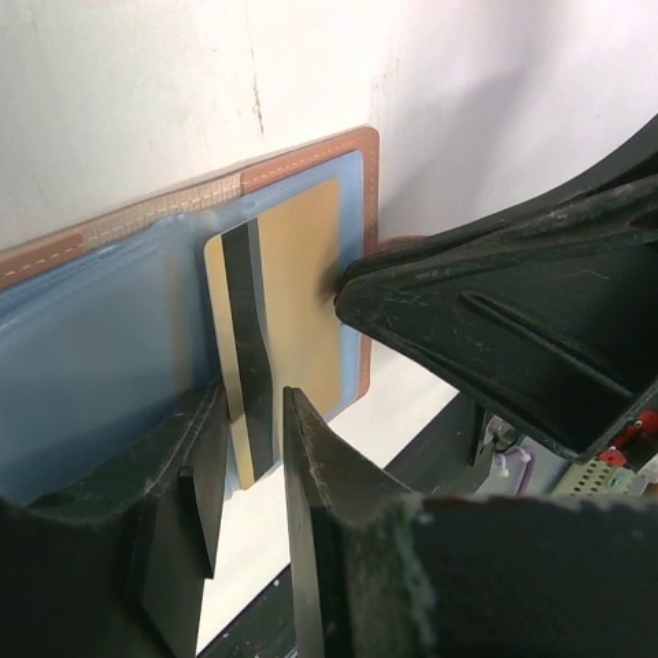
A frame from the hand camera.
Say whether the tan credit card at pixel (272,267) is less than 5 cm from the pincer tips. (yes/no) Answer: Yes.
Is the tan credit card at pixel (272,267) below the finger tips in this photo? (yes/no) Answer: No.
